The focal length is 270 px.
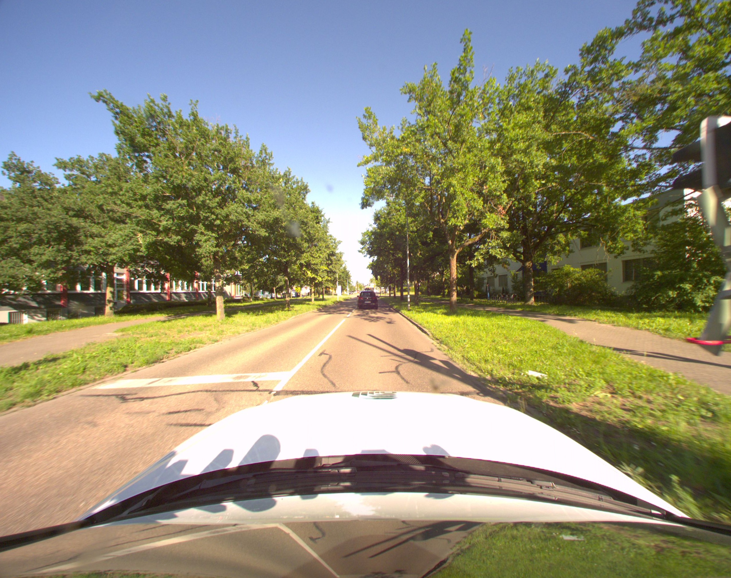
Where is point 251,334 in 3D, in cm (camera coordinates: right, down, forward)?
(-487, 190, 1121)

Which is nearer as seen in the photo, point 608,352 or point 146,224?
point 608,352

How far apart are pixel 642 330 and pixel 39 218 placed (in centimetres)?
2520

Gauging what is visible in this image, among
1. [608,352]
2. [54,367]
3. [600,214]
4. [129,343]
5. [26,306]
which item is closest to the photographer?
[608,352]

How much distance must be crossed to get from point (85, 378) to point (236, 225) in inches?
355

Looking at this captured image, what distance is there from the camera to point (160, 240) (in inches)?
507

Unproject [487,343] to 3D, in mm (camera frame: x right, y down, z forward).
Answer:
(3165, 1498, 7418)

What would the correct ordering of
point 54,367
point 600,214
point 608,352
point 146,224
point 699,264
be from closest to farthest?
point 608,352
point 54,367
point 146,224
point 699,264
point 600,214

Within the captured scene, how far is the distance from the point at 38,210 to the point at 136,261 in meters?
4.05

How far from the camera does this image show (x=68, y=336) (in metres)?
10.9

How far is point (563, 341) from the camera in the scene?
7151 mm

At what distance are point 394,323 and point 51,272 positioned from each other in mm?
18367

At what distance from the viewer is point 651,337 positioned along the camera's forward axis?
7.91 meters

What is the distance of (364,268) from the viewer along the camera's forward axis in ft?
174

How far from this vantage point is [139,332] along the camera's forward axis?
1150 centimetres

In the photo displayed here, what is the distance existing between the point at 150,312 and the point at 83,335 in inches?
480

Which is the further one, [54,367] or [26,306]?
[26,306]

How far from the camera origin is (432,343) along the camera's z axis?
814 centimetres

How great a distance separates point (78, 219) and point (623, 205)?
31.1 meters

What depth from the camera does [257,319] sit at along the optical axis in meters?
16.1

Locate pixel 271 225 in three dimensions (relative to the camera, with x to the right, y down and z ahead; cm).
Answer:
(-460, -284, 1270)

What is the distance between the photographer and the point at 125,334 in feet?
37.0

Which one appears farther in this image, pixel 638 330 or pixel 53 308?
pixel 53 308
